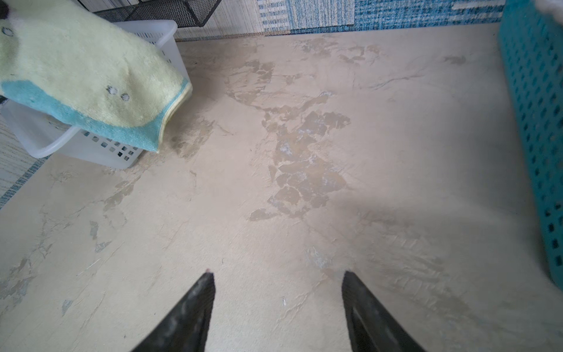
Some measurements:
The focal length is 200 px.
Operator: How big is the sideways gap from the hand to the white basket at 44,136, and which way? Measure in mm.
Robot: 363 to the left
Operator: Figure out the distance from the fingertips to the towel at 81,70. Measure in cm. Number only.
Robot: 32.8
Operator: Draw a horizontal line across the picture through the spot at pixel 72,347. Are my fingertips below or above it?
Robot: above
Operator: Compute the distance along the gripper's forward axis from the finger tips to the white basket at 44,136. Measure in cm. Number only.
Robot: 24.3
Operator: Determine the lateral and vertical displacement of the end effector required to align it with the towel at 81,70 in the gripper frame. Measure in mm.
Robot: 238 to the left, 84 up
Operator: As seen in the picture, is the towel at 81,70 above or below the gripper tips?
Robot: above
